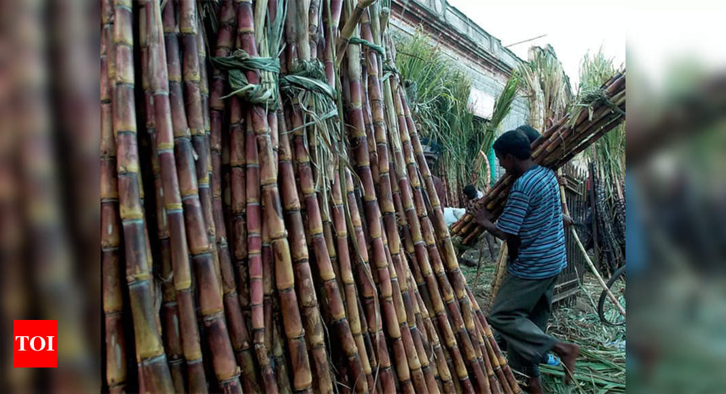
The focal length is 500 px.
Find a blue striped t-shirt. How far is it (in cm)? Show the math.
Location: (536, 225)
Edges: (533, 167), (538, 278)
Size in pixels = sqrt((538 - 533)^2 + (278 - 167)^2) = 111 px
Actual size: about 61.1 cm
Distance from the camera = focal length * actual size / size in pixels = 500 * 61.1 / 111 = 275.2 cm
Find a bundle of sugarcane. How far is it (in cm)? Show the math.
Location: (557, 145)
Edges: (458, 235), (624, 85)
Size in pixels = sqrt((624 - 458)^2 + (235 - 85)^2) = 224 px
Actual size: about 123.4 cm
Distance from the camera = focal length * actual size / size in pixels = 500 * 123.4 / 224 = 275.4 cm
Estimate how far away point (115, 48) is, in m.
1.29
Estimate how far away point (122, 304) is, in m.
1.27
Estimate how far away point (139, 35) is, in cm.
135.2
